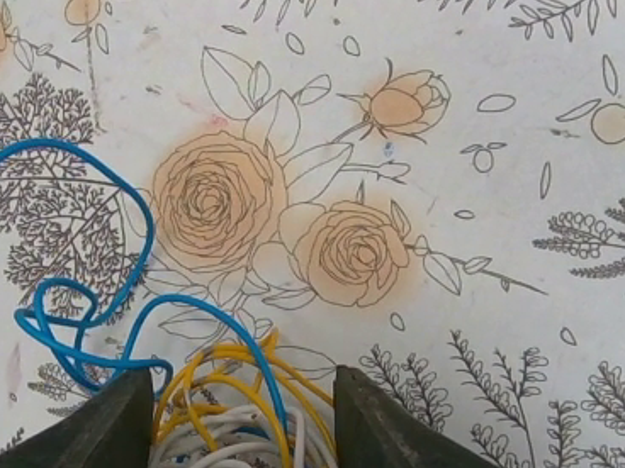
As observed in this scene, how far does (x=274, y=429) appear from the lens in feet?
0.469

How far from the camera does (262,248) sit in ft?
0.572

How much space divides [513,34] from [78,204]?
12.4 centimetres

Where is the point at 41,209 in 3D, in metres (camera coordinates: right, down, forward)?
(-0.082, -0.008, 0.196)

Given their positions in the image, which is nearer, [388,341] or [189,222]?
[388,341]

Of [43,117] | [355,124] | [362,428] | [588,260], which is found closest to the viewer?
[362,428]

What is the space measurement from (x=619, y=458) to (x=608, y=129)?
0.072m

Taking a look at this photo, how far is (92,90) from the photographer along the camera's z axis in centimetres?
19.8

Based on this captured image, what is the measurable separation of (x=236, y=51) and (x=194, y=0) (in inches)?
0.86

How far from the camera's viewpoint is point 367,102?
0.174 m

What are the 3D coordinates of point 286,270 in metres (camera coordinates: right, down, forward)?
(-0.007, 0.010, 0.172)

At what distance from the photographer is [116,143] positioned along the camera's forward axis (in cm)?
19.3

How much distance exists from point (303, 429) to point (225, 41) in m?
0.109

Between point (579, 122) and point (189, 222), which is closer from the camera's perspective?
point (579, 122)

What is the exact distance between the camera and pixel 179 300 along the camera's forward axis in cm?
17.7

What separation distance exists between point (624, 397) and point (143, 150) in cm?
13.6

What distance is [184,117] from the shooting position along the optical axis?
18.8cm

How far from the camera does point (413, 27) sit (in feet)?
0.573

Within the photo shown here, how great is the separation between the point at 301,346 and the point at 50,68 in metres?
0.118

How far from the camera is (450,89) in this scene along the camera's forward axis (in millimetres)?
169

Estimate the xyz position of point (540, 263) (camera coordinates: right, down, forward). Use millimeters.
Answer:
(51, 7, 156)

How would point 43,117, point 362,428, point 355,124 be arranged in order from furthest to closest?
point 43,117 > point 355,124 > point 362,428

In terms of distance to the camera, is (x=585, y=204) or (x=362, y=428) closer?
(x=362, y=428)
